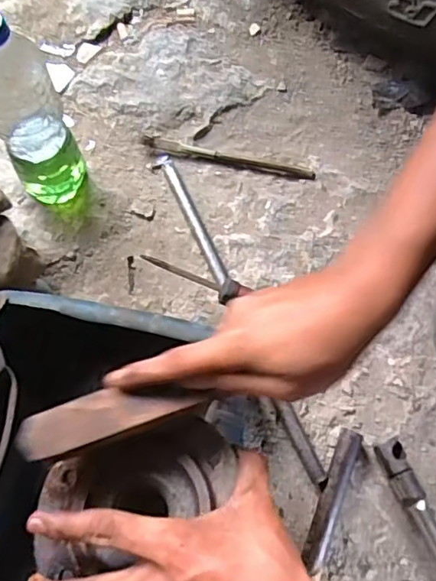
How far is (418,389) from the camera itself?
0.519 m

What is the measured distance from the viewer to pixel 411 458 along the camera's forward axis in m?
0.513

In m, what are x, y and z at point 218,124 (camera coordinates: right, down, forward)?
(0.001, -0.186, 0.610)

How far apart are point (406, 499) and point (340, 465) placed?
0.192 feet

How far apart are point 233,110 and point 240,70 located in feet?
0.193

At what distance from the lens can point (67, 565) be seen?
0.390 metres

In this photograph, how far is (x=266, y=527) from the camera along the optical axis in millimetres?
364

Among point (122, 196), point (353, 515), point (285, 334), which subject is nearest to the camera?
point (285, 334)

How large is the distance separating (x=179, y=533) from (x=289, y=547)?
0.214ft

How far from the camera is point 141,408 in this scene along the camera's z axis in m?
0.378

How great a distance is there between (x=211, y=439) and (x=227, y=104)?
1.206ft

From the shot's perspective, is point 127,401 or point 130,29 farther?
point 130,29

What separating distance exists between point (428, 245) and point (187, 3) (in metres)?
0.502

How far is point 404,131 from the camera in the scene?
0.599 meters

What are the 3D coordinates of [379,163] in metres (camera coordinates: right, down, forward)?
(0.177, -0.139, 0.596)

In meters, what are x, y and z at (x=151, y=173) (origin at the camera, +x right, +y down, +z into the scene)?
(-0.072, -0.128, 0.604)

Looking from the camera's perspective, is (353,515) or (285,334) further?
(353,515)

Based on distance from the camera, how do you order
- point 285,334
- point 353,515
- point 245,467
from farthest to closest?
point 353,515, point 245,467, point 285,334

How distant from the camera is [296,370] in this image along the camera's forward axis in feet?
1.141

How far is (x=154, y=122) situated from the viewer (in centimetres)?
61.0

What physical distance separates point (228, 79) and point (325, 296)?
36.8 cm

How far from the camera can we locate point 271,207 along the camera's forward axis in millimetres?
581

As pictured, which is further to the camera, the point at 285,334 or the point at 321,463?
the point at 321,463
